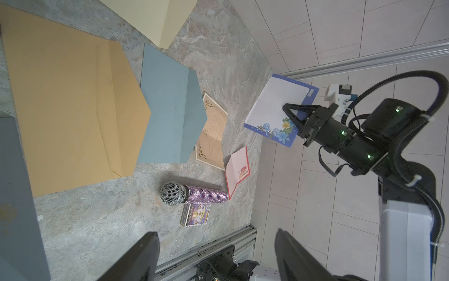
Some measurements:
<question>With 12 o'clock as straight ahead, which is closer to the direction of the orange envelope for a viewer at the camera looking where it looks: 3 o'clock or 9 o'clock?
[1] 3 o'clock
[2] 9 o'clock</question>
<answer>[2]</answer>
<question>Sweeping left in the camera image, does the gripper travel away from or toward the orange envelope?
[1] away from
[2] toward</question>
<answer>[2]</answer>
